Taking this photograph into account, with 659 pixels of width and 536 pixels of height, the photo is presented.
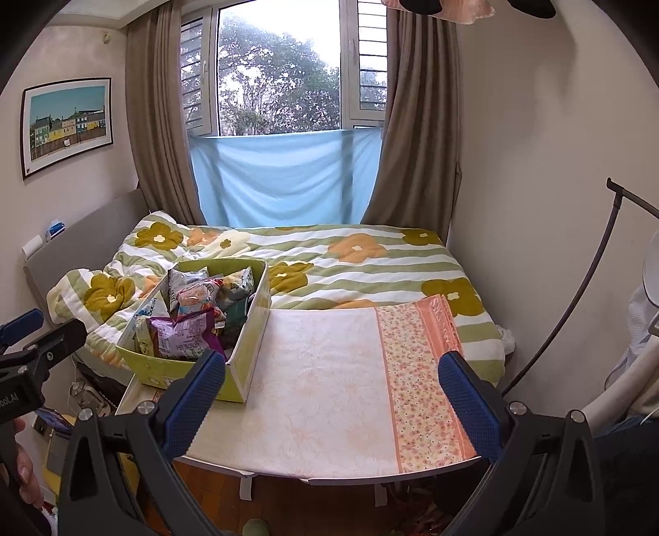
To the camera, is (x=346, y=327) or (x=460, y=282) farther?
(x=460, y=282)

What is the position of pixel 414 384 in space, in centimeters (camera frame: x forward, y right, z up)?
(43.4, 16.1, -19.7)

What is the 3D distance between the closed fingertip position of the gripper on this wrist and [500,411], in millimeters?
88

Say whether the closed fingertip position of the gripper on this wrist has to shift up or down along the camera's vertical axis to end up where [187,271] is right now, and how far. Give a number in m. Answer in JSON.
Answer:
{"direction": "up", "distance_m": 0.061}

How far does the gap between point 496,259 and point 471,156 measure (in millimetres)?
652

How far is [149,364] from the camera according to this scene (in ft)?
1.079

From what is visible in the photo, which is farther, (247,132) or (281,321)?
(247,132)

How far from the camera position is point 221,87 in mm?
1263

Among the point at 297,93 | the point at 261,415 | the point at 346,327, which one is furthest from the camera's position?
the point at 297,93

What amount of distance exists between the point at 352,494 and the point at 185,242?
151.4 cm

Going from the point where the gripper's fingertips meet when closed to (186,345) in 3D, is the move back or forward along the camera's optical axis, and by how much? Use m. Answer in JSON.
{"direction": "forward", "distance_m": 0.201}

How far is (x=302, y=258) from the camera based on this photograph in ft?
3.915

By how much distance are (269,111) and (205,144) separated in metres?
0.510

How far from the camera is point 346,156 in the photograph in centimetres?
153.8

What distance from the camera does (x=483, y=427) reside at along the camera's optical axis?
7.6 cm

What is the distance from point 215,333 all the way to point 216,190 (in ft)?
5.372

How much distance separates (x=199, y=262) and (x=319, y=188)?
125.6 centimetres

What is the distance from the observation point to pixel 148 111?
107.0 cm

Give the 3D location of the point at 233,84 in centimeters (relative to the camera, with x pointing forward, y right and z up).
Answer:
(126.4, -66.8, 135.8)

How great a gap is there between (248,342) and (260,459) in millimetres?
207

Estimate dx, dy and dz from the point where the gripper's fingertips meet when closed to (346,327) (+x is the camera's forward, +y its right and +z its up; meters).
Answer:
(0.442, 0.036, -0.069)

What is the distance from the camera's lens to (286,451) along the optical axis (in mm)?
335

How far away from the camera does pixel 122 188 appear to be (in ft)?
3.920

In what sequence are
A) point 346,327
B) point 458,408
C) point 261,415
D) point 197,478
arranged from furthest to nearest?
point 197,478, point 346,327, point 261,415, point 458,408

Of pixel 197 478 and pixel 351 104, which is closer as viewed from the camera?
pixel 197 478

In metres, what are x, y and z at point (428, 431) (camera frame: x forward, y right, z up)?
(0.349, 0.166, -0.254)

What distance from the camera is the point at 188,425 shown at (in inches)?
3.23
